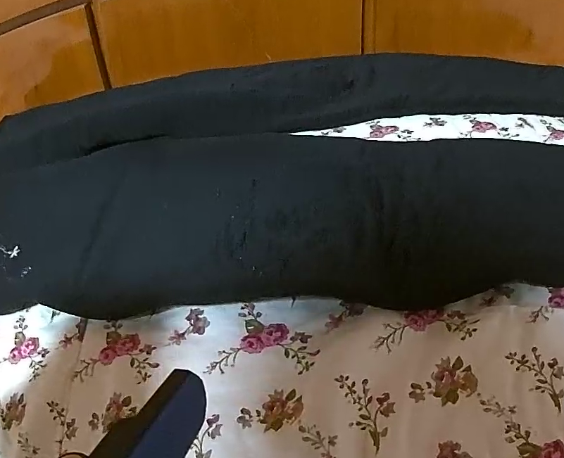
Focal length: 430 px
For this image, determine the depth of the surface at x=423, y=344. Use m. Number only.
0.233

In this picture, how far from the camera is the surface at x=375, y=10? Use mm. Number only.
516

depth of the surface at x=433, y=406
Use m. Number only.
0.205

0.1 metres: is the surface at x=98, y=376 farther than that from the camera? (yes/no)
Yes.

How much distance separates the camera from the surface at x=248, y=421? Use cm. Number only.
21.7

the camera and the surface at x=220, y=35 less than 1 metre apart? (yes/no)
Yes.

